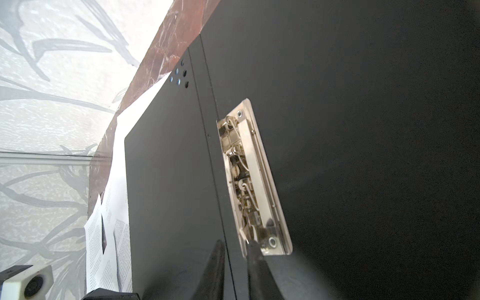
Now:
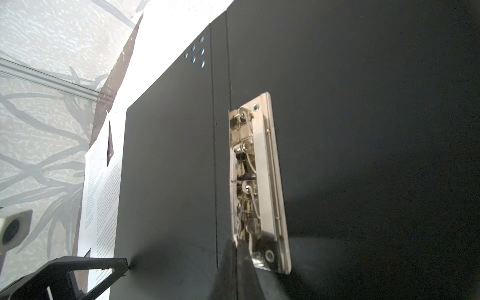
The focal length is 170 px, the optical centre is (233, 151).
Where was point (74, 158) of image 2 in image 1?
[75, 225]
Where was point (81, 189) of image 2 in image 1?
[85, 254]
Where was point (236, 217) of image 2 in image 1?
moved
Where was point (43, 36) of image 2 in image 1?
[32, 131]
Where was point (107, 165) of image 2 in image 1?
[103, 252]
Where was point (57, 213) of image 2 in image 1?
[65, 282]
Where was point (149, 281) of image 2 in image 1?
out of view
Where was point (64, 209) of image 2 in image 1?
[71, 277]
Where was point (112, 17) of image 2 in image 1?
[92, 109]
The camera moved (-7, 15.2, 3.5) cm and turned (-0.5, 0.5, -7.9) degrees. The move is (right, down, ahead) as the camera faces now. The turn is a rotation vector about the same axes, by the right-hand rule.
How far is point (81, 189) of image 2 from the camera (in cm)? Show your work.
In image 1: (85, 254)
Lens distortion: small, but non-square pixels can throw off triangulation
Depth by eye ≈ 61.2 cm
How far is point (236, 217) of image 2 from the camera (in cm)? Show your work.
In image 1: it moved, so can't triangulate
Depth by eye ≈ 11.3 cm
